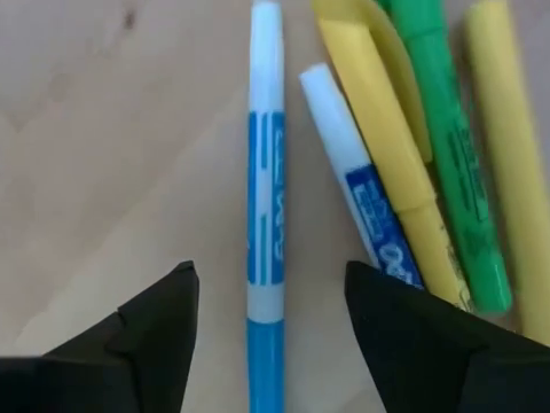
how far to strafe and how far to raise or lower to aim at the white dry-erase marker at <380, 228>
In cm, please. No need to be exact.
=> right by 3 and up by 2
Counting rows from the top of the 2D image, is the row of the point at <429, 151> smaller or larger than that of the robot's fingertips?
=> smaller
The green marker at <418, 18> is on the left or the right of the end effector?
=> right
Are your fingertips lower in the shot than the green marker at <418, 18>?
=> yes
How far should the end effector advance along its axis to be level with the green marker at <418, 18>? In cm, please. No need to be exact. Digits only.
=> 1
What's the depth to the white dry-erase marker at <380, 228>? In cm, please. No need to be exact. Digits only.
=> 10
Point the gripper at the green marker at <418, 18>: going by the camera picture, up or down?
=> up
